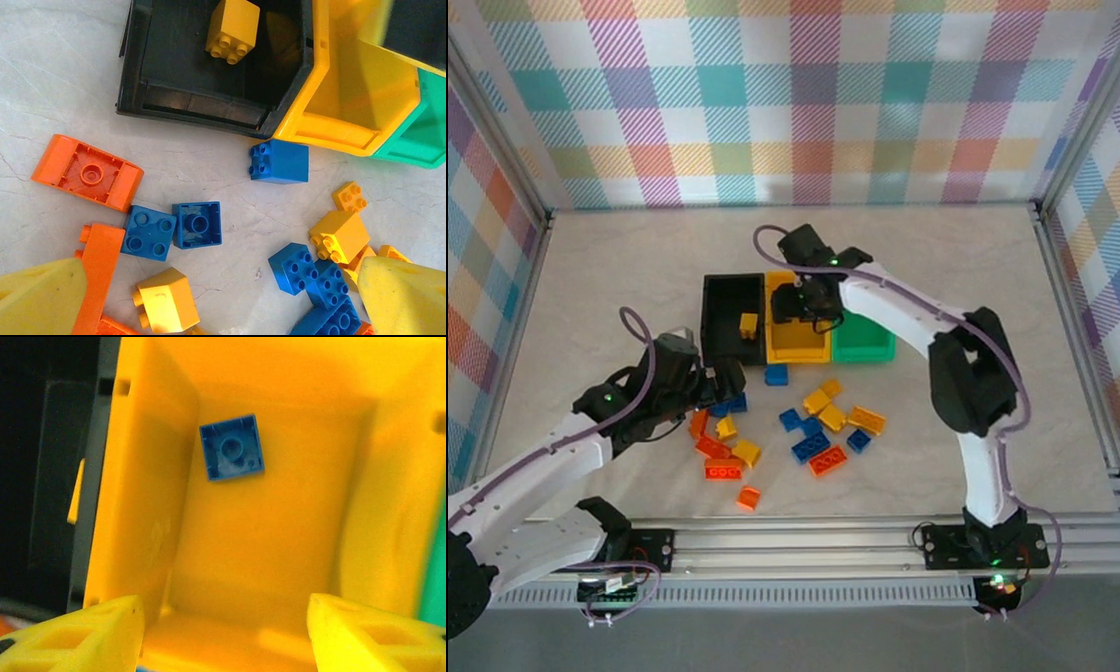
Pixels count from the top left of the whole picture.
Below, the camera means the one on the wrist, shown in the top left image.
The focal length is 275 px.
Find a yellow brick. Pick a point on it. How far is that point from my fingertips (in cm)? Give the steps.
Where the fingertips would meet: at (221, 272), depth: about 9.3 cm
Yellow brick: at (231, 27), depth: about 21.4 cm
Ahead = object depth - fingertip depth = 21.4 - 9.3 = 12.1 cm
Right of the fingertips: about 0.9 cm
Down from the fingertips: about -14.5 cm
Distance = sqrt(ahead^2 + right^2 + down^2) = sqrt(12.1^2 + 0.9^2 + (-14.5)^2) = 18.9 cm
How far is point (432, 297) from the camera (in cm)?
6.3
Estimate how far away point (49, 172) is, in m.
0.160
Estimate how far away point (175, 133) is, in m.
0.220
